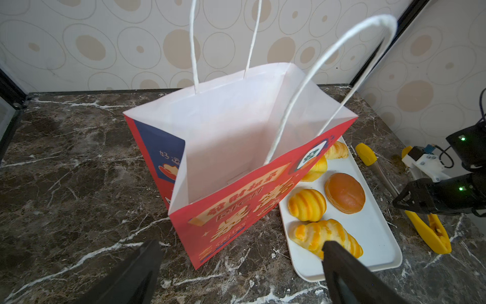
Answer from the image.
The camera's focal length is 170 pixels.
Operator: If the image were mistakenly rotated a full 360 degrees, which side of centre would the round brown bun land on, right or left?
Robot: right
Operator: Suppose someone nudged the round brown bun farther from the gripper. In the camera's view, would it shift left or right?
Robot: right
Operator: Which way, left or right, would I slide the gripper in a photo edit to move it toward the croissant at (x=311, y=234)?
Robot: right
